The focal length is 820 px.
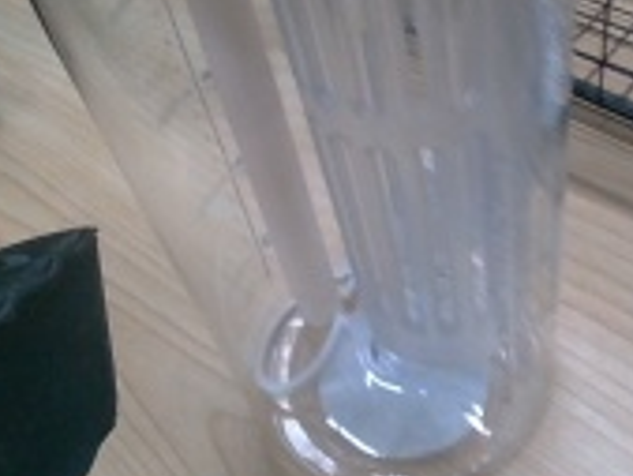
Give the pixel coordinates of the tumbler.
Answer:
(398, 129)

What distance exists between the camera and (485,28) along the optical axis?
0.306ft

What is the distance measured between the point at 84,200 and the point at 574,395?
158 mm

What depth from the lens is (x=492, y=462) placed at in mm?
170

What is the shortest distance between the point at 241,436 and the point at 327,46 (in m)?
0.125

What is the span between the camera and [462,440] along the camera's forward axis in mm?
160

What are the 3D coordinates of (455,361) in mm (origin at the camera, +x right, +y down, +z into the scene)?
(25, 22, 141)

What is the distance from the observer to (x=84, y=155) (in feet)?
0.900

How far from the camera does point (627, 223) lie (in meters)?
0.209

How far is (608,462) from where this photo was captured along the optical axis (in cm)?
16.8

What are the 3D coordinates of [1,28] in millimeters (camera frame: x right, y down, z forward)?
(-122, -83, 339)

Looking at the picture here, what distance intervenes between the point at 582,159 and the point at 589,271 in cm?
4.1

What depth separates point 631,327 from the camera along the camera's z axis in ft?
0.616

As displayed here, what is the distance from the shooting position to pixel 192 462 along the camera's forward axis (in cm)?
19.2
